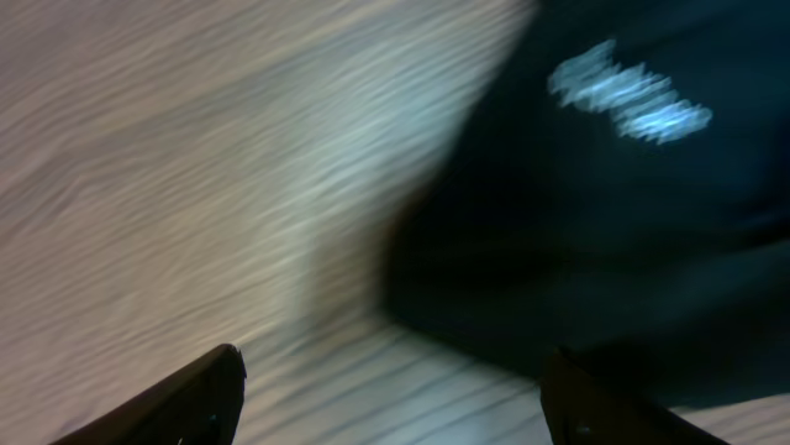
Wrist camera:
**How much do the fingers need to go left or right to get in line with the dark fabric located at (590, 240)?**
right by 2.8in

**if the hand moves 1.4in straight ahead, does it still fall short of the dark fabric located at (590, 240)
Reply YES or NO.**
YES

